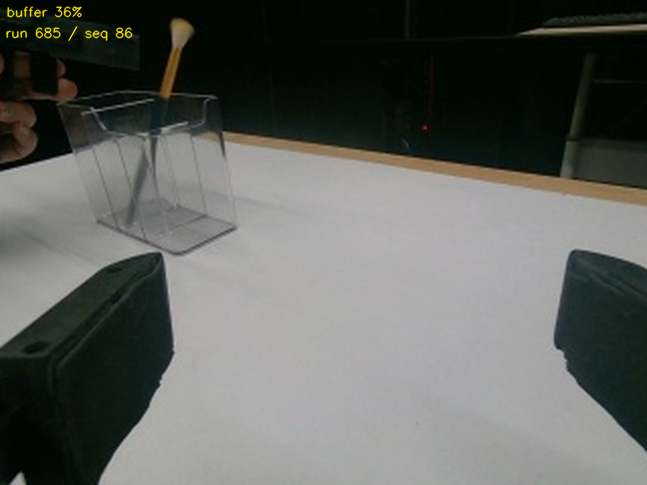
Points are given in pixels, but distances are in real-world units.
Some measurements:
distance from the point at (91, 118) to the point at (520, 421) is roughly 12.6 in
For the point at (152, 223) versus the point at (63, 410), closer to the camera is the point at (63, 410).
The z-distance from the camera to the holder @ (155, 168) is 11.3 in.
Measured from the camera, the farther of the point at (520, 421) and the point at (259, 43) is the point at (259, 43).
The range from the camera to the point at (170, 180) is 11.7 in.
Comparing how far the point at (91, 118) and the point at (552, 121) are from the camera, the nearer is the point at (91, 118).
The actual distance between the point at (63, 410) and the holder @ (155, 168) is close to 10.1 in.
